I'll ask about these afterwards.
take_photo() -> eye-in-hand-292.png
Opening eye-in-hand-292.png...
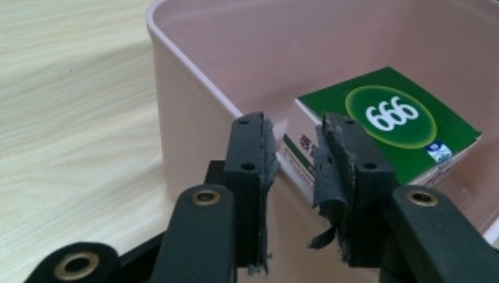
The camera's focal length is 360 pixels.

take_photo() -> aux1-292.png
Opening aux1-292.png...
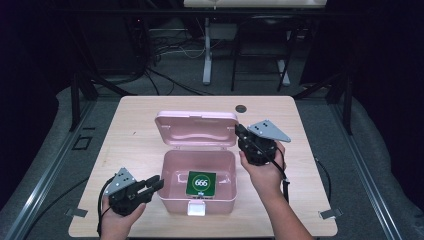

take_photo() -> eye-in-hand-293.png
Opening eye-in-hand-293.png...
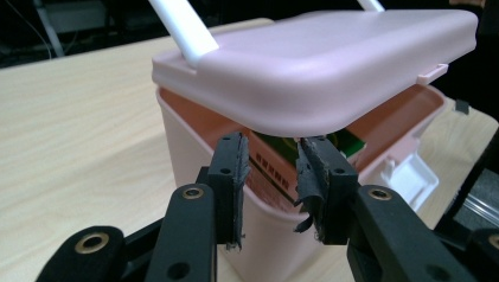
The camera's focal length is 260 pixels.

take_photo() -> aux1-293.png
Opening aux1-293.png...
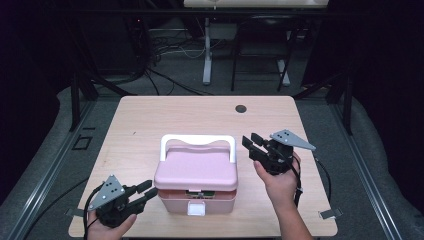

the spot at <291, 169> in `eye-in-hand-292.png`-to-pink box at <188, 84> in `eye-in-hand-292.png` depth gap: 3.5 cm
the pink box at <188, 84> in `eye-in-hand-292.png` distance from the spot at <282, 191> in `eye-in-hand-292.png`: 5.6 cm
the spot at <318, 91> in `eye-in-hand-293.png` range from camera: 9.5 cm
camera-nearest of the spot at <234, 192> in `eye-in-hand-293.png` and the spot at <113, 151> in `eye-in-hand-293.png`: The spot at <234, 192> in `eye-in-hand-293.png`
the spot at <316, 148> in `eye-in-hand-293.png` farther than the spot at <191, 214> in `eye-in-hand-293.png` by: 3.0 cm
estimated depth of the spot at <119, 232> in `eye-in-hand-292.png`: 21.7 cm
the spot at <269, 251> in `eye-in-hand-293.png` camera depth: 16.1 cm
